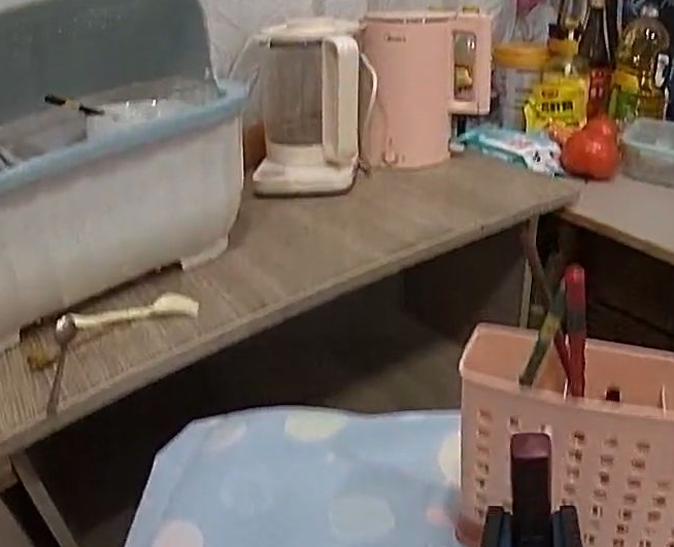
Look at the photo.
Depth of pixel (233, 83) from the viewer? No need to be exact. 70 centimeters.
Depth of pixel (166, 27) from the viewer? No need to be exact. 70 centimeters.
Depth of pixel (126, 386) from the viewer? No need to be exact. 54 centimeters.
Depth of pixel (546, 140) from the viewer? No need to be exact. 100 centimeters.
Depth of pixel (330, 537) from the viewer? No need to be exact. 43 centimeters.
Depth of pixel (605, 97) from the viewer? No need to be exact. 113 centimeters.
